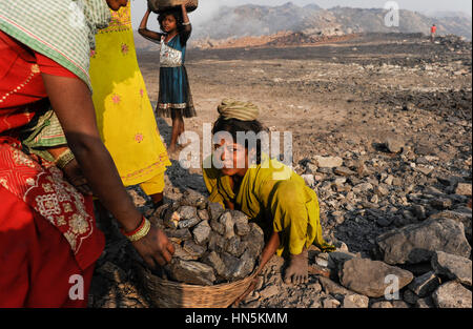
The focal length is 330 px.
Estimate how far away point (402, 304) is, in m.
1.947
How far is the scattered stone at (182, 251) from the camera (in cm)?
194.5
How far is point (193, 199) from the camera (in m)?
2.262
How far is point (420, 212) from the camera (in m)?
2.980
